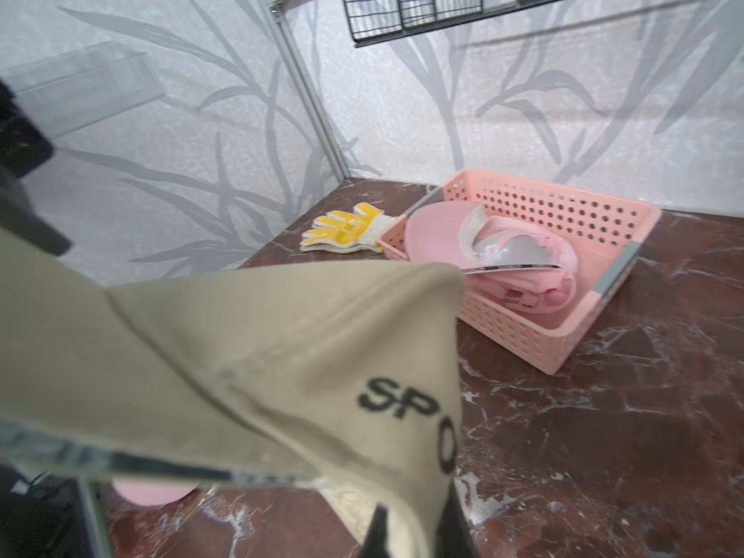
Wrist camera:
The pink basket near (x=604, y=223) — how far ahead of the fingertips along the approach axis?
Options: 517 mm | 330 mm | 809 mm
330 mm

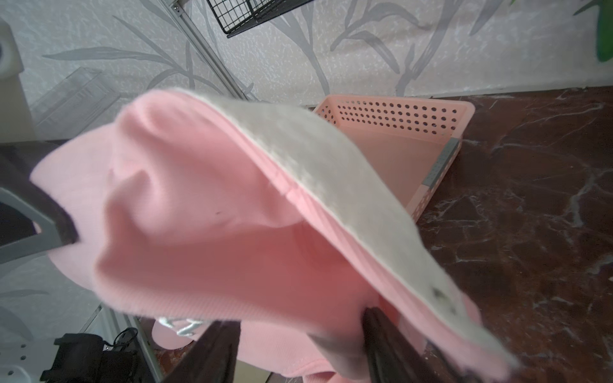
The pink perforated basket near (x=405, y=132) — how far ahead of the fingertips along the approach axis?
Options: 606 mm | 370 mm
370 mm

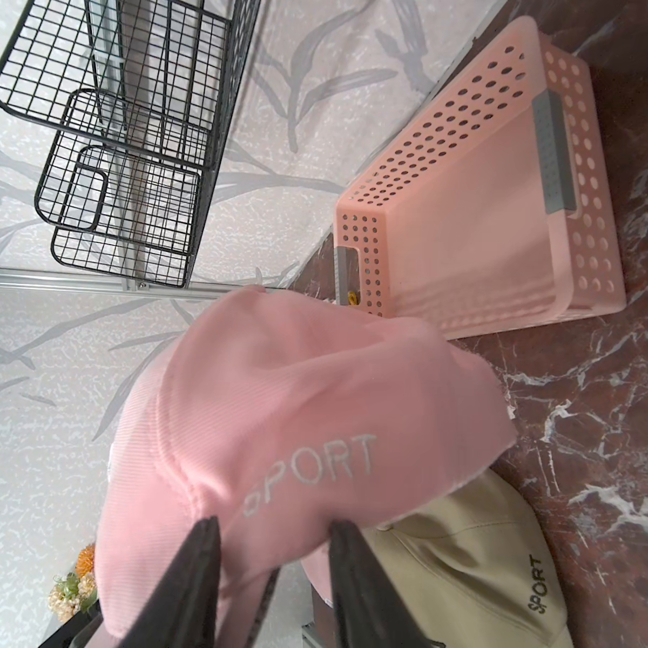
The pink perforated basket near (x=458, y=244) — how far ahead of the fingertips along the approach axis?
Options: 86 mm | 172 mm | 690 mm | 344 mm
344 mm

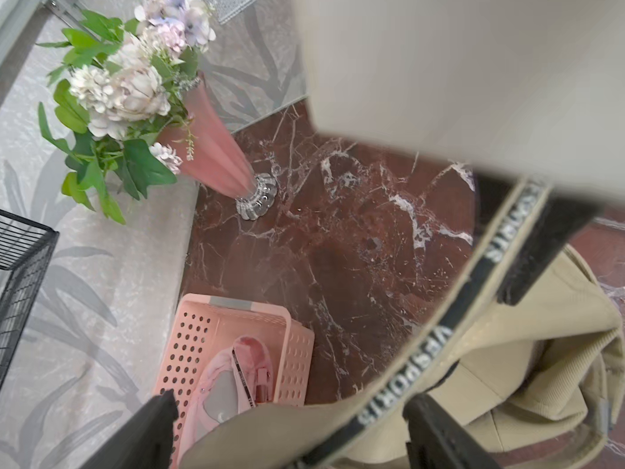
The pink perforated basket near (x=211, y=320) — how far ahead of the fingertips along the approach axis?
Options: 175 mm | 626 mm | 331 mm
331 mm

